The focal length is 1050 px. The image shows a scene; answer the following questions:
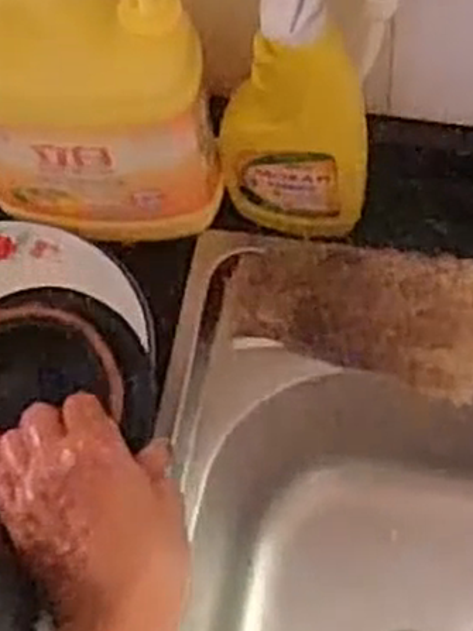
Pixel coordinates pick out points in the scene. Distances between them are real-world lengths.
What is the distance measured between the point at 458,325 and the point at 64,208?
24.6cm

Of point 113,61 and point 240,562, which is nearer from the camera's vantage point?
point 113,61

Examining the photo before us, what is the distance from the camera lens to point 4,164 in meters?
0.616

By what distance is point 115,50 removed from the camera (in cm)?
53.1

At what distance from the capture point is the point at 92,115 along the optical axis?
566mm

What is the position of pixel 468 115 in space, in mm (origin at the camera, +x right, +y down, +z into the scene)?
(146, -126, 646)

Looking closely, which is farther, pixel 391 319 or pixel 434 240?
pixel 434 240

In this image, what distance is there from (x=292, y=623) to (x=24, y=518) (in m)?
0.306

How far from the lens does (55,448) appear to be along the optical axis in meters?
0.506

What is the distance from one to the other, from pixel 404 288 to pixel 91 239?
19.8cm

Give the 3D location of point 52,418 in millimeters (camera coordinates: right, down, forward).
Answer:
(-91, 51, 535)

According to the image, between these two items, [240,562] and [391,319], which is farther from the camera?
[240,562]

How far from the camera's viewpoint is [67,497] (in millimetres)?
486

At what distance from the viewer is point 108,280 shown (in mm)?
648

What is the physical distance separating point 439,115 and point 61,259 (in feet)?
0.836

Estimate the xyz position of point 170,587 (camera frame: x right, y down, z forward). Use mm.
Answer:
(-29, 119, 473)

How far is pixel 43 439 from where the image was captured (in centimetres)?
51.9

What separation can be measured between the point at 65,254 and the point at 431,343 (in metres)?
0.235

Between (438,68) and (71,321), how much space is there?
27.1 centimetres

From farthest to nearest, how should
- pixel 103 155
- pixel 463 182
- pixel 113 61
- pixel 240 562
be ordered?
pixel 240 562 → pixel 463 182 → pixel 103 155 → pixel 113 61

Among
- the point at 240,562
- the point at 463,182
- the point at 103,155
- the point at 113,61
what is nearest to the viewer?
the point at 113,61

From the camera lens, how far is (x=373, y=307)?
2.011 feet

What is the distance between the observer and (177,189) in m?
0.624
